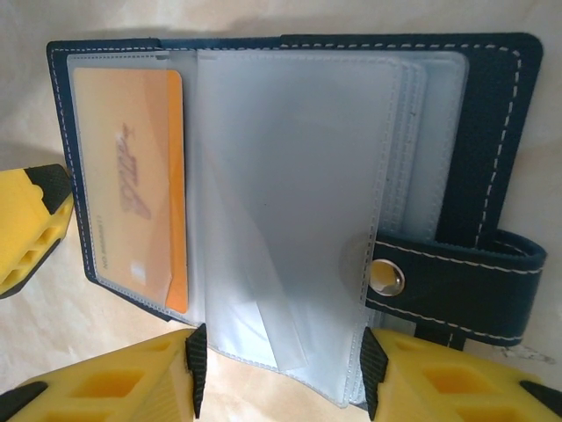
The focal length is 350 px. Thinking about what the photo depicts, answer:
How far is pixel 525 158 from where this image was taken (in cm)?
7.5

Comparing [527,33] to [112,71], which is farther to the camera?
[112,71]

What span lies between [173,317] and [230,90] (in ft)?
0.298

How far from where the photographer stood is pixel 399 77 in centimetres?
7.5

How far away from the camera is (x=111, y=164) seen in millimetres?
129

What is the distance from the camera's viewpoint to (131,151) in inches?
4.79

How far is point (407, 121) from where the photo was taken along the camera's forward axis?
7.6 cm

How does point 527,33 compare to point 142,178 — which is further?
point 142,178

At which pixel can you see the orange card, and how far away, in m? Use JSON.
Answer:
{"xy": [132, 176], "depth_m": 0.125}

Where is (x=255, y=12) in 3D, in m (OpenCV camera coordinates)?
(-0.007, -0.057, 0.096)

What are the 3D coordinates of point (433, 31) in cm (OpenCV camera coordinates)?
(3.4, -4.2, 7.7)

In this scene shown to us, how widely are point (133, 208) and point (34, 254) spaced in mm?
73

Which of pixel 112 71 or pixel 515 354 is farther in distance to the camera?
pixel 112 71

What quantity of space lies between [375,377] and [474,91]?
0.220 feet

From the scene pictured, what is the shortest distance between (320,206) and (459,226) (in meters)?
0.033

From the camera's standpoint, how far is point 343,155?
0.274 feet

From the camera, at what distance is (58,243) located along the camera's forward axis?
0.174m

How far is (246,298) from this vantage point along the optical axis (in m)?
0.110
